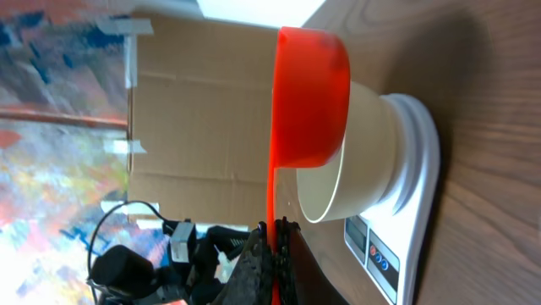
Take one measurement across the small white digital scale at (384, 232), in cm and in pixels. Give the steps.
True size ≈ 21.6 cm
Edge pixels: (374, 282), (412, 97)
Size in the image = sqrt((412 - 374)^2 + (282 - 97)^2) = 189 px
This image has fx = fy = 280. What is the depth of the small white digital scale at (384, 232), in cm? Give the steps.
Depth = focal length * true size / size in the image = 280 * 21.6 / 189 = 32.0 cm
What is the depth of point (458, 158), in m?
0.240
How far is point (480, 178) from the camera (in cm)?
21.7
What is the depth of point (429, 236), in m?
0.264
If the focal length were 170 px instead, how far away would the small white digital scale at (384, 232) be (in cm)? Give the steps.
Depth = focal length * true size / size in the image = 170 * 21.6 / 189 = 19.4 cm
